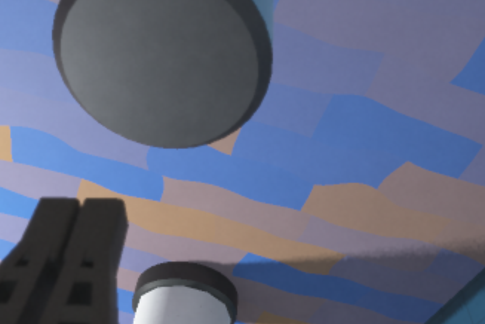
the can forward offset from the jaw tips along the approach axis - 5.4 cm
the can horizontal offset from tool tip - right: 1.3 cm
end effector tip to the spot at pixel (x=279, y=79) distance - 19.7 cm
